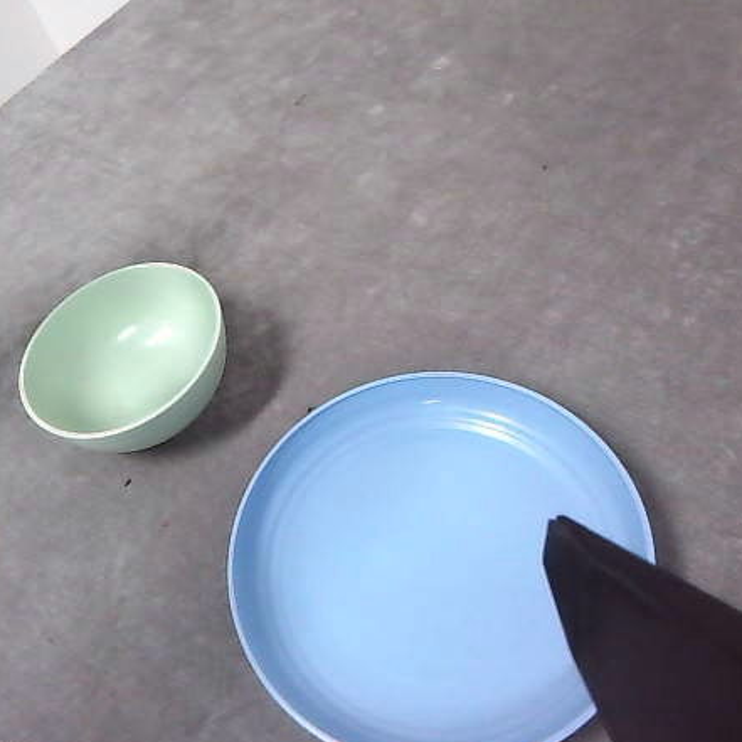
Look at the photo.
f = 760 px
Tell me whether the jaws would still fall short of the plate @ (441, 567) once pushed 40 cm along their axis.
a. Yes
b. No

b

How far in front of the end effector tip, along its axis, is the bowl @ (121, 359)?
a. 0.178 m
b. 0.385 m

b

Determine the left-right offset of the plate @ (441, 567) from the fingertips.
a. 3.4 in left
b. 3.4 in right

b

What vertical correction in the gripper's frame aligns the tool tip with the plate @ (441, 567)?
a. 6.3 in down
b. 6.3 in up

a

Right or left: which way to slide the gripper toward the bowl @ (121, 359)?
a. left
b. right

a

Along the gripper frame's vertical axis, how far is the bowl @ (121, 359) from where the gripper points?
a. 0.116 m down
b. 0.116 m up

a

